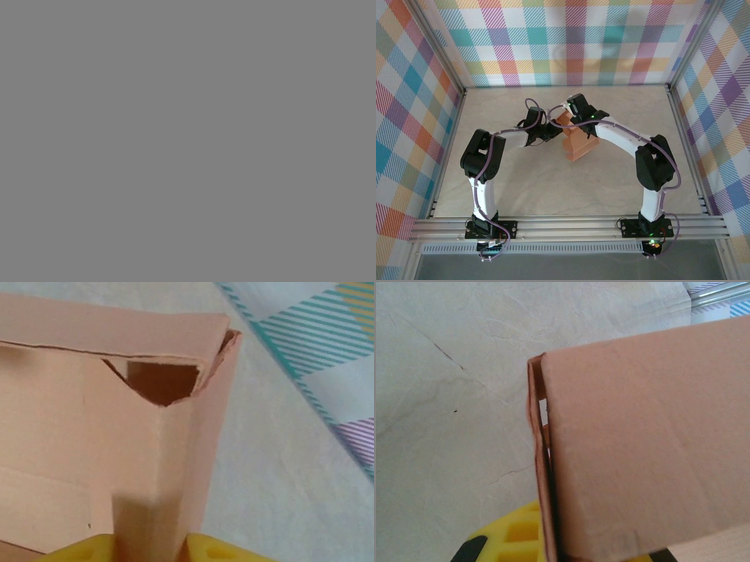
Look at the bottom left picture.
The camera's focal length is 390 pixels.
Operator: How far is the paper box seen at column 10, row 438 beyond where the jaws currently end, along the gripper axis?
Robot: 52 millimetres
Operator: how far sideways is the paper box seen at column 10, row 438 from the tool tip
Robot: 50 millimetres to the left
